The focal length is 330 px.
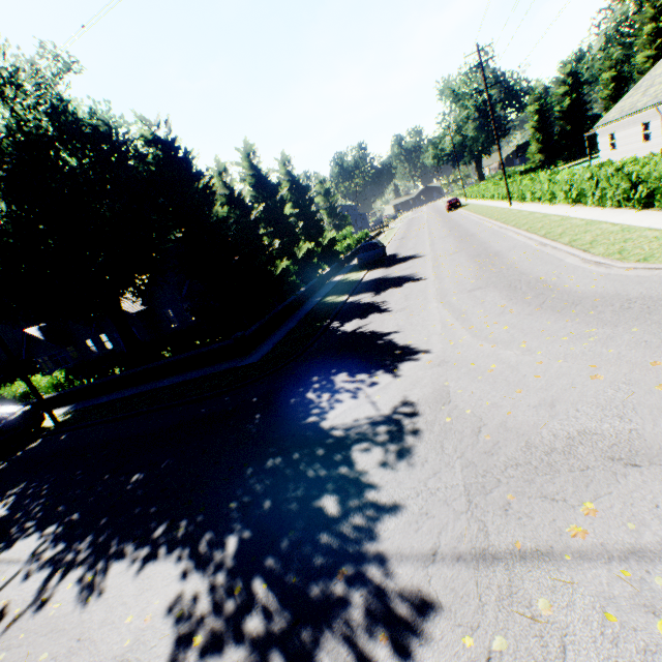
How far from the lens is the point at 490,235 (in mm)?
19203

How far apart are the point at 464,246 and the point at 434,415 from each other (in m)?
15.7

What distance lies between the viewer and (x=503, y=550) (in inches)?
128

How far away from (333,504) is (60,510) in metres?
6.84

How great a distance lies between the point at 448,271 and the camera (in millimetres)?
14758

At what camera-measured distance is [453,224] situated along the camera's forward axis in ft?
101

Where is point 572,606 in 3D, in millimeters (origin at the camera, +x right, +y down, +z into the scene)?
(1955, 2232, 2680)

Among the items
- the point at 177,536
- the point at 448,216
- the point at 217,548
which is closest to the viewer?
the point at 217,548

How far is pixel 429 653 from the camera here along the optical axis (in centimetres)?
274

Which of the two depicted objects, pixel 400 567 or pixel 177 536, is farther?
pixel 177 536

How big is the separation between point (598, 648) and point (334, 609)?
2172 mm

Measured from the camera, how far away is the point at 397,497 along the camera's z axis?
4.33m

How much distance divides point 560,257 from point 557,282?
109 inches

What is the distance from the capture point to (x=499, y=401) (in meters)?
5.34

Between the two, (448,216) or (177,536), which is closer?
(177,536)

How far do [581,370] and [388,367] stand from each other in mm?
3751

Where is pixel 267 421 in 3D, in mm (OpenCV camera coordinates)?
(-1472, 2095, 7660)

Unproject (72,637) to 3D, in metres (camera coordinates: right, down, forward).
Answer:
(-3.23, 3.84, 4.14)

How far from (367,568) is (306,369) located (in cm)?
649

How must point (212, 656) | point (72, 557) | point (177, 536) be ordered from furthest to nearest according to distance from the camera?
point (72, 557) → point (177, 536) → point (212, 656)

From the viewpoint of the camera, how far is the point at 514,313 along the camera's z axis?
8.15 m

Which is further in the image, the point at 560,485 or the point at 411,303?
the point at 411,303

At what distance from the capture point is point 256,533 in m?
4.63
